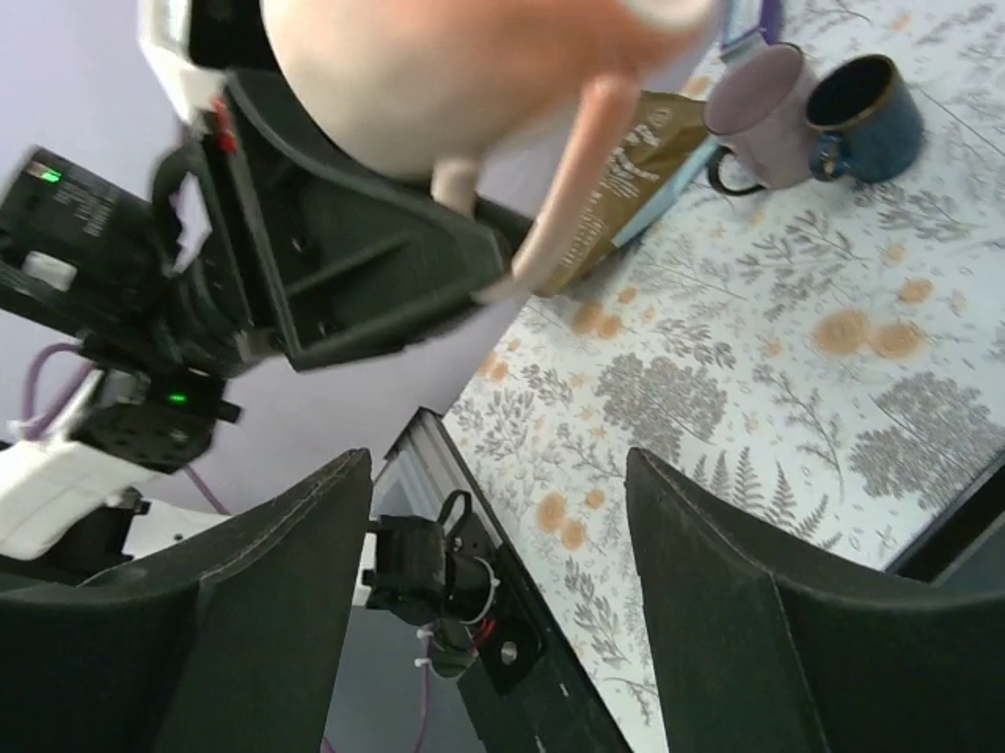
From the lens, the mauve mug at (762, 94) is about 529 millimeters away.
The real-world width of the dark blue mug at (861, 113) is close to 78 millimeters.
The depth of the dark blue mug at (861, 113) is 430 millimeters.
